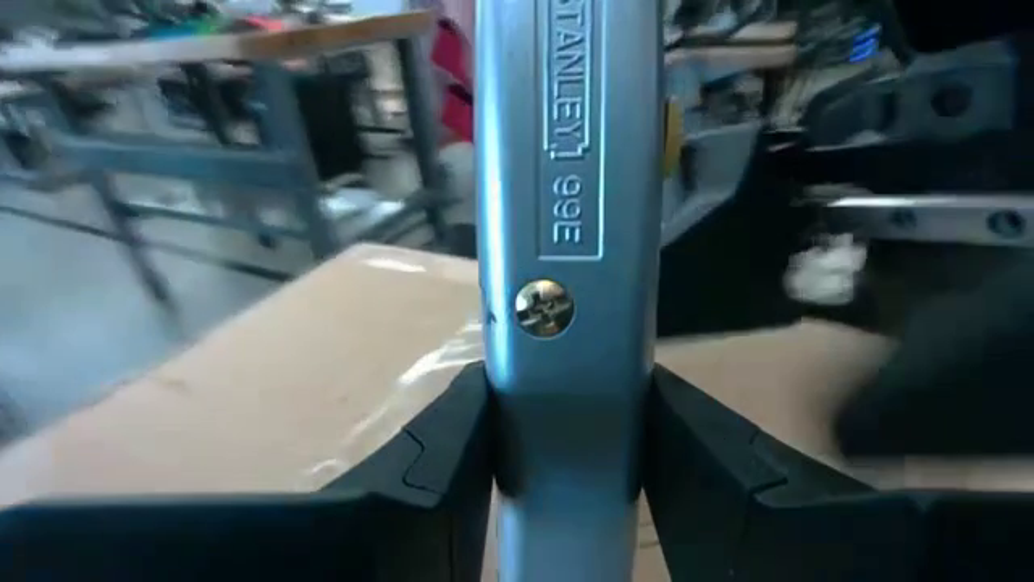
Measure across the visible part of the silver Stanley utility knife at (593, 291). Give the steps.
Actual size ≈ 2.7 cm
Edge pixels: (483, 291), (655, 291)
Apparent size = 655 - 483 = 172 px
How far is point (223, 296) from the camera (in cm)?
232.2
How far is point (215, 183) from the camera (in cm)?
155.3
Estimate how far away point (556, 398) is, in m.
0.087
